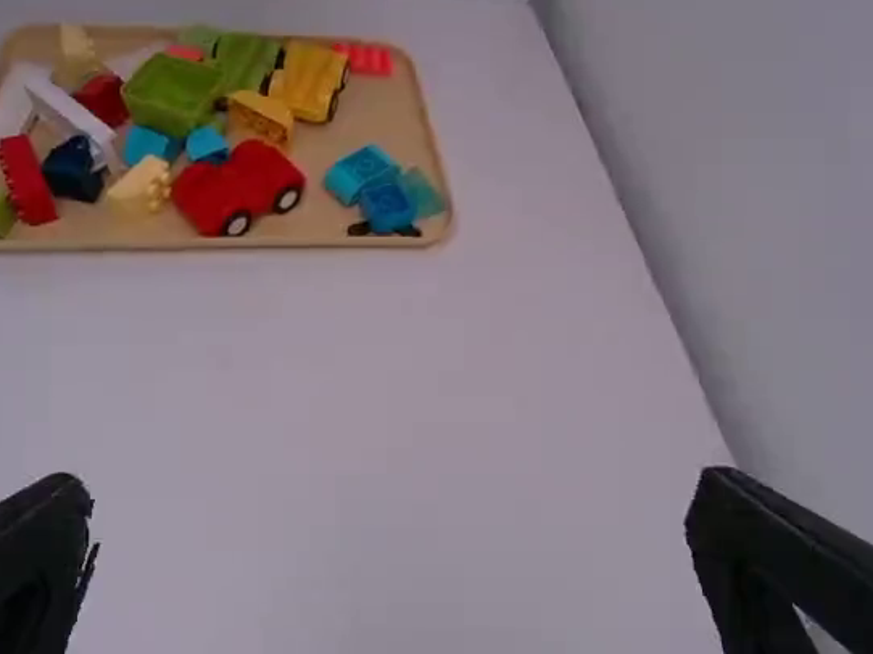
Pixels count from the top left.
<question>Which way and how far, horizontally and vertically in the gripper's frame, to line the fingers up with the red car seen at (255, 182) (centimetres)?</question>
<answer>10.4 cm left, 7.4 cm down</answer>
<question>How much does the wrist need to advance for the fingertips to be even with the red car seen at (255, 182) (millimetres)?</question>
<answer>393 mm</answer>
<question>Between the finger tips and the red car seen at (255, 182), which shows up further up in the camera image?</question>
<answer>the red car seen at (255, 182)</answer>
